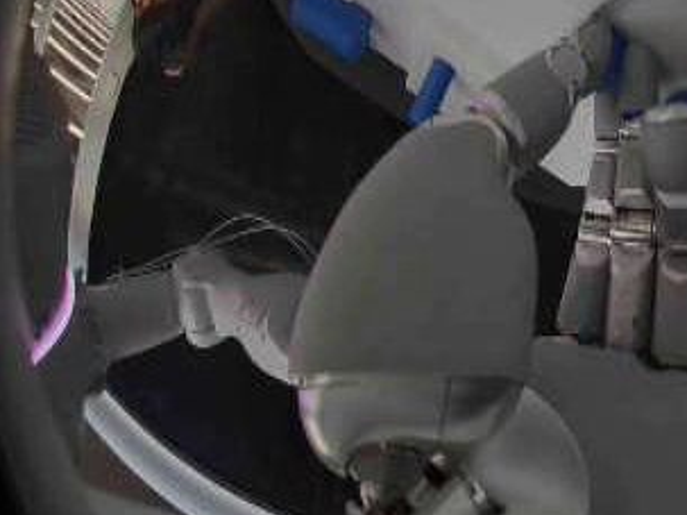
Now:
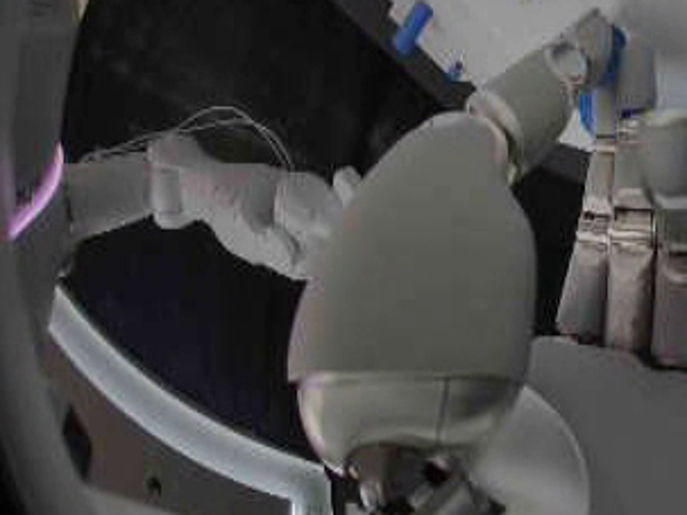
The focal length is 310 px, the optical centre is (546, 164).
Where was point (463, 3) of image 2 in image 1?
[493, 49]
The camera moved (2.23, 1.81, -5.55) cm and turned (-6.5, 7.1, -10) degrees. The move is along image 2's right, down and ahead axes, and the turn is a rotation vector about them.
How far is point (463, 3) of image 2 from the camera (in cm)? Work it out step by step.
In image 1: (493, 49)
Lens distortion: too large to triangulate
Depth by eye ≈ 22.2 cm
